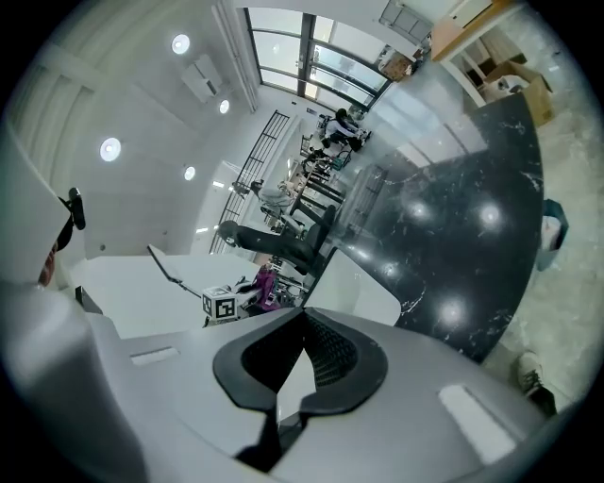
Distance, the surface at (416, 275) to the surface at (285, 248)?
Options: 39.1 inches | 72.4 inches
39.1 inches
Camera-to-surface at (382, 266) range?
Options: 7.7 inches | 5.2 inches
7.7 inches
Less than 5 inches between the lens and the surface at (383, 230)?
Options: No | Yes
No
